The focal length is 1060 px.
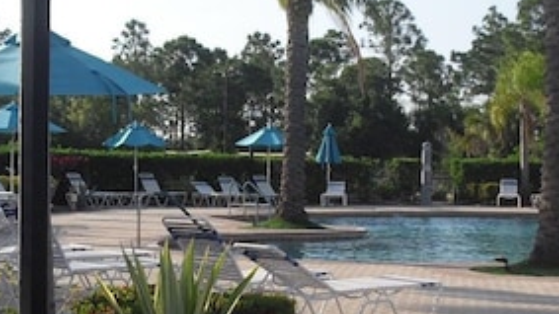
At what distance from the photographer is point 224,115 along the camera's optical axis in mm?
56059

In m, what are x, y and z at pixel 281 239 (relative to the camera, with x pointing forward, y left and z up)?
(19.93, -0.04, -1.56)

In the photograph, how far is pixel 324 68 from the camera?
64127 mm

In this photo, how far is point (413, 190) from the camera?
37.3 m

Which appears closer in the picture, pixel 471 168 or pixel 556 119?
pixel 556 119

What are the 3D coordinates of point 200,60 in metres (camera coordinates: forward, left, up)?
(60.12, 4.47, 5.44)

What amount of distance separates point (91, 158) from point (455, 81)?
1611 inches

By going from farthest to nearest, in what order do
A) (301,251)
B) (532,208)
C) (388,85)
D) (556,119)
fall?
(388,85) → (532,208) → (301,251) → (556,119)

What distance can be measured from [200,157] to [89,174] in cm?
379

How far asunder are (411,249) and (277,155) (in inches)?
704

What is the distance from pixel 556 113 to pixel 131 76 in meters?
7.34

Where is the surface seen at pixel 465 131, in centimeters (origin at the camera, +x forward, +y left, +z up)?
(5567, -950, 128)

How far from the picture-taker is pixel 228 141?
55891 mm

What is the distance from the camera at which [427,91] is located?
6691cm

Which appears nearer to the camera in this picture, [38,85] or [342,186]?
[38,85]

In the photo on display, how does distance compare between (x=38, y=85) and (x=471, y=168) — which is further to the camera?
(x=471, y=168)

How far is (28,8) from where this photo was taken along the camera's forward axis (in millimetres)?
4754

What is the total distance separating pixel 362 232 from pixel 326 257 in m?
5.33

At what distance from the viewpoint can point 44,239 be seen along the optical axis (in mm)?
4706

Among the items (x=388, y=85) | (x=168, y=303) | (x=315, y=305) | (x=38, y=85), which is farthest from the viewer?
(x=388, y=85)

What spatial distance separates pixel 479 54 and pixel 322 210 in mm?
41430

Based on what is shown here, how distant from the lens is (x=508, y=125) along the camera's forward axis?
51926 millimetres

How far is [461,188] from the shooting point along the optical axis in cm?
3705
